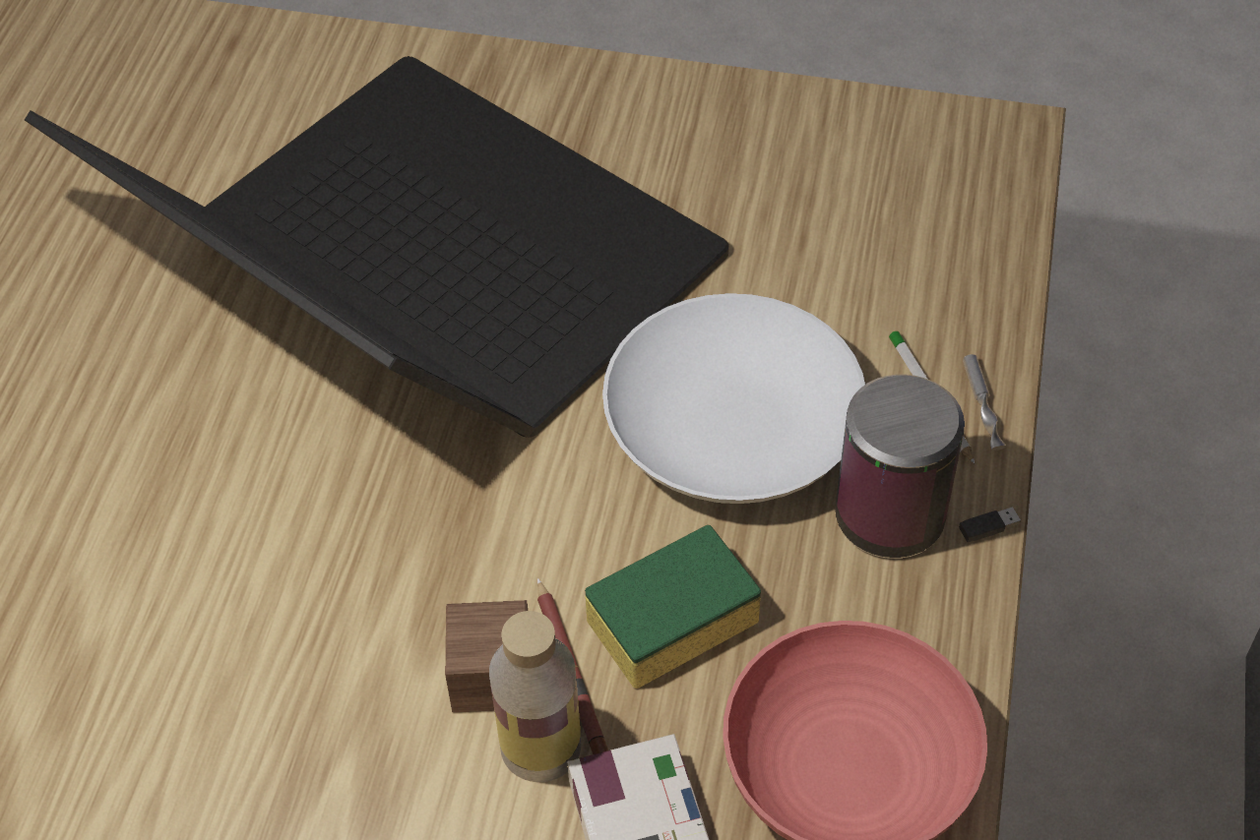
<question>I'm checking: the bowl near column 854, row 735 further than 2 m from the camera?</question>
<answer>No</answer>
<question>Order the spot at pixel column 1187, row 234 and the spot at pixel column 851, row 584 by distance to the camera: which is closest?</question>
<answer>The spot at pixel column 851, row 584</answer>
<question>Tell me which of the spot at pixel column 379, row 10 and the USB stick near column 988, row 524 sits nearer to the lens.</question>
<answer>The USB stick near column 988, row 524</answer>
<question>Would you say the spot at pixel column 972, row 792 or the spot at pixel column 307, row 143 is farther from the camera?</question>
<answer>The spot at pixel column 307, row 143</answer>
